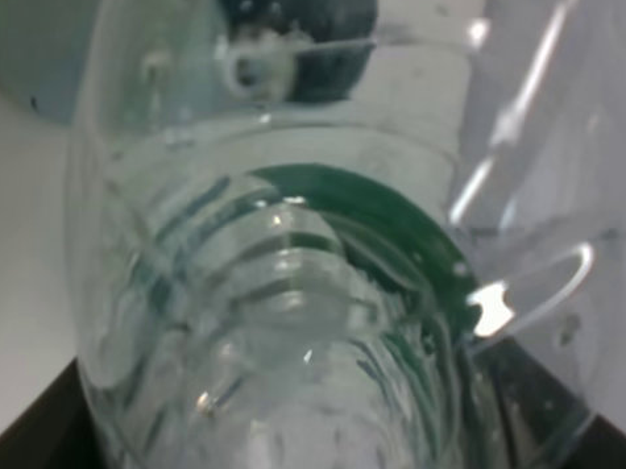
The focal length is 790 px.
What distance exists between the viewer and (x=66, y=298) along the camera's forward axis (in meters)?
0.26

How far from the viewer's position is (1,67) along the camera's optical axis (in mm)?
235

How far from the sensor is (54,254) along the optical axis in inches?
10.04

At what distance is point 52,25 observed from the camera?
22.6cm

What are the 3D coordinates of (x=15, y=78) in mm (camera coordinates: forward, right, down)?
(236, -90, -47)

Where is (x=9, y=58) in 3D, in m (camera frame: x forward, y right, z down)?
(0.233, -0.091, -0.053)

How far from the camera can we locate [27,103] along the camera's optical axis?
241 mm

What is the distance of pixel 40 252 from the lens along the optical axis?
9.88 inches

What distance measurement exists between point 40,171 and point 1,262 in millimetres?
31

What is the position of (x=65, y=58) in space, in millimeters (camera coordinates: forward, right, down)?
(233, -74, -52)

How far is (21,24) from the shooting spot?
0.743ft

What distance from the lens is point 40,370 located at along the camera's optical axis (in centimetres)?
25.4

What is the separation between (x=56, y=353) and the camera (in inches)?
10.15
